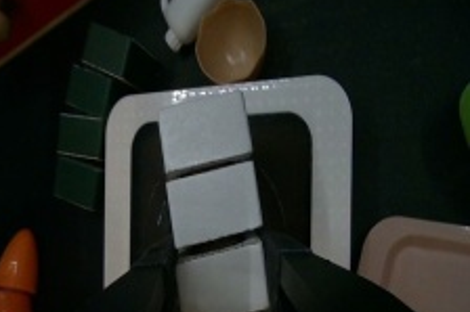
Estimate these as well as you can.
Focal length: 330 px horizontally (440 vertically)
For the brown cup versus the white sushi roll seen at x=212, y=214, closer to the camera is the white sushi roll.
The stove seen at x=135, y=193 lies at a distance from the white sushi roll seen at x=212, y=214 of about 11 cm.
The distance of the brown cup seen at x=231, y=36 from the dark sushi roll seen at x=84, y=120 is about 12 cm.
